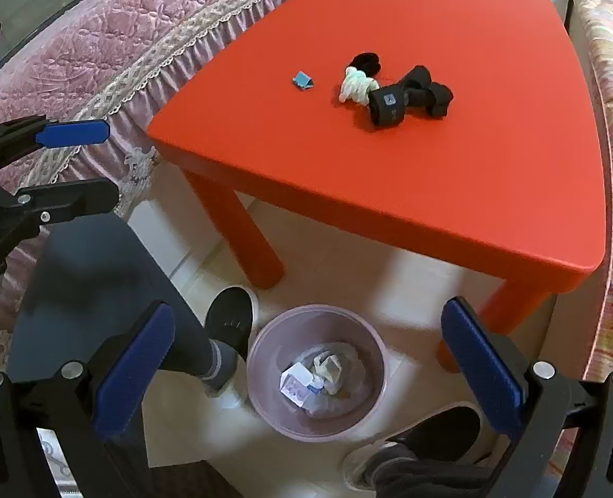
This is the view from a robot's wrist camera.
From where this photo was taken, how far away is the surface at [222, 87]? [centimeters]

37

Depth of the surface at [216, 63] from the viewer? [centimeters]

41

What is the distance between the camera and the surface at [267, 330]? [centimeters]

49

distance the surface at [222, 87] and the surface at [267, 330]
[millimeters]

359

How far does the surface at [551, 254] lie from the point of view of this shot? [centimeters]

19

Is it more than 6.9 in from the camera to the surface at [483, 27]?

Yes

